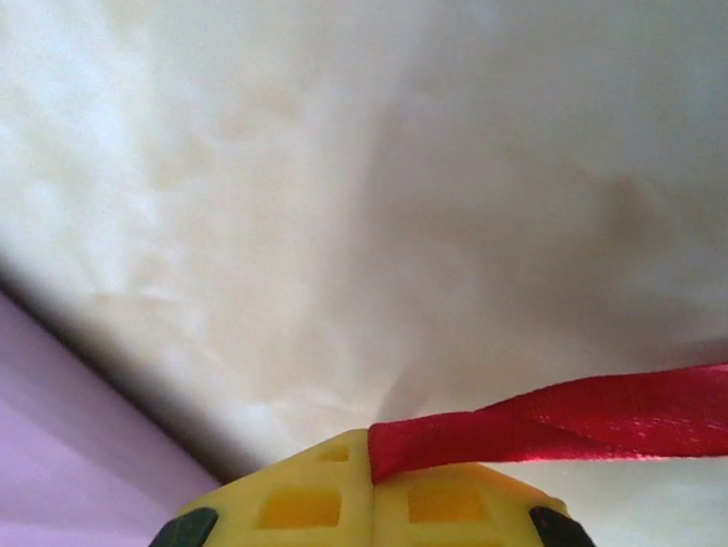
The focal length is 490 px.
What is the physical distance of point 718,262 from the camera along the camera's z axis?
0.207ft

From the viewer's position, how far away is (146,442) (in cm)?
15.5

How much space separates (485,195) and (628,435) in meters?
0.04

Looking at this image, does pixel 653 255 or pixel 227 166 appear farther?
pixel 227 166

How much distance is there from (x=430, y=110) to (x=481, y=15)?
14 millimetres

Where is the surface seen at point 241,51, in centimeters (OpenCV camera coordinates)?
(-1.9, -3.5, 7.6)

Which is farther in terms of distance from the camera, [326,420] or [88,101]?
[326,420]

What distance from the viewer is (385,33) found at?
66mm

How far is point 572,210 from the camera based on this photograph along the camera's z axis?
0.07 metres

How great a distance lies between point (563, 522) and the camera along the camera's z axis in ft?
0.20

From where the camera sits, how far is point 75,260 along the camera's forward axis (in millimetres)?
133

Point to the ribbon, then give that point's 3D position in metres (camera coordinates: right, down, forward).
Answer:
[592,417], at (0.037, 0.023, 0.079)

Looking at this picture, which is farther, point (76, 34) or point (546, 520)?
point (76, 34)

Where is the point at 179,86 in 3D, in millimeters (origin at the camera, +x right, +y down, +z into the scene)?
(-32, -33, 86)

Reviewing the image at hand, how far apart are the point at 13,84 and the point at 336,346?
0.09m

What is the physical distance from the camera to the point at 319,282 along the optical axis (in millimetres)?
97

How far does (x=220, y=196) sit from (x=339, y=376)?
0.153ft

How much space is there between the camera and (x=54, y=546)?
0.13 meters
